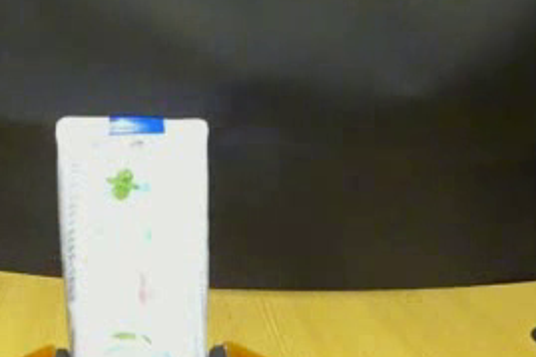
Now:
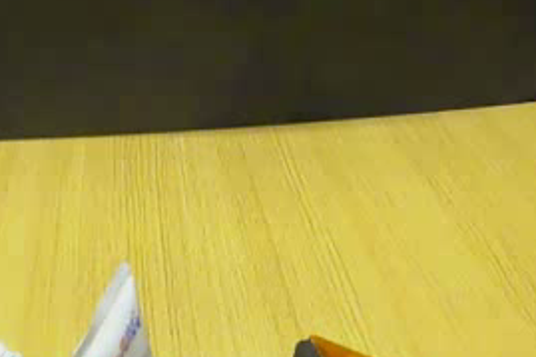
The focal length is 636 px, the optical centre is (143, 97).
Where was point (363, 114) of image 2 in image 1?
[345, 280]
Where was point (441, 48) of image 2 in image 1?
[424, 221]
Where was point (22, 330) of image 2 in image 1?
out of view
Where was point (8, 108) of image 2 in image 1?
[9, 236]
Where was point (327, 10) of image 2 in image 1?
[323, 178]
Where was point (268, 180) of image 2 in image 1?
[248, 331]
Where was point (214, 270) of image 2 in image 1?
out of view
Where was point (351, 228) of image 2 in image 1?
out of view
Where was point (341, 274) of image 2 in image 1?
out of view
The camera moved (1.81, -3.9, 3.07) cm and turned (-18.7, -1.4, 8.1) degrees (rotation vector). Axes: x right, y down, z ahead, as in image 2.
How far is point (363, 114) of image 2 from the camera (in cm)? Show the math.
Same point in image 1: (345, 280)
Lens distortion: too large to triangulate
Depth by eye ≈ 55.9 cm
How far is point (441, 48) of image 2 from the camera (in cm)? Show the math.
Same point in image 1: (424, 221)
Lens distortion: too large to triangulate
Depth by eye ≈ 52.0 cm
